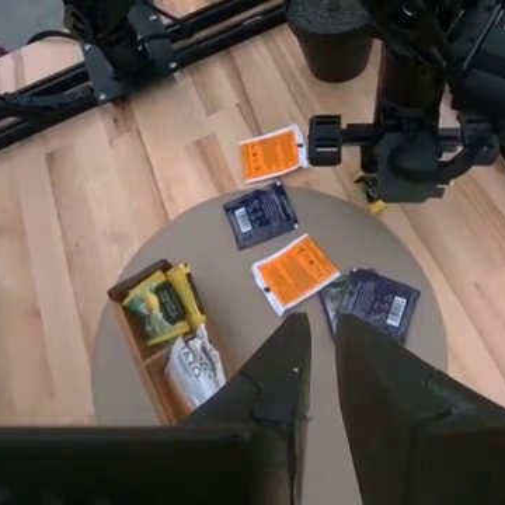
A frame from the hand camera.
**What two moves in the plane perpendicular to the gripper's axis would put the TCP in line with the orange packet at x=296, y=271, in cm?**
right by 0.5, then down by 13.7

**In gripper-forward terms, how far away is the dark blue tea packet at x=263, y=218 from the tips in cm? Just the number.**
41.9

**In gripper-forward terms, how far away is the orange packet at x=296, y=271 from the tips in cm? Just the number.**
36.8

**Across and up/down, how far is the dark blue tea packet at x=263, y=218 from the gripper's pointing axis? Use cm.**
left by 3.4, then down by 9.1

